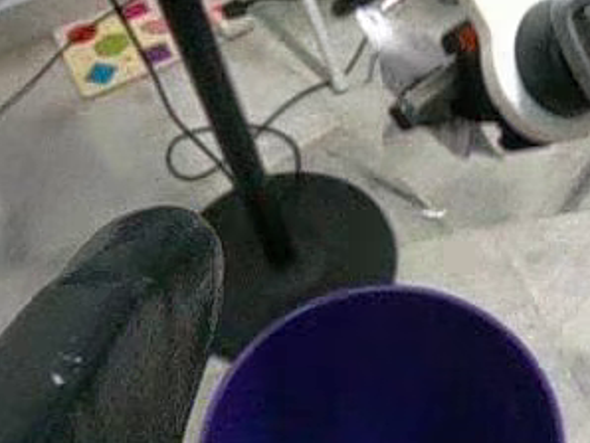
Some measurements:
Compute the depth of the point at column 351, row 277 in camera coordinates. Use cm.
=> 97.3
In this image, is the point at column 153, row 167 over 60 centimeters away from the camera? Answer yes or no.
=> yes
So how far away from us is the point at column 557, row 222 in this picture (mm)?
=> 990
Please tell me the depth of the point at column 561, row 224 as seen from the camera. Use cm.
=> 98.9
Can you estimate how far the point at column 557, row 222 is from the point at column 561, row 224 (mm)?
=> 6
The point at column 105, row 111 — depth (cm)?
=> 124.5
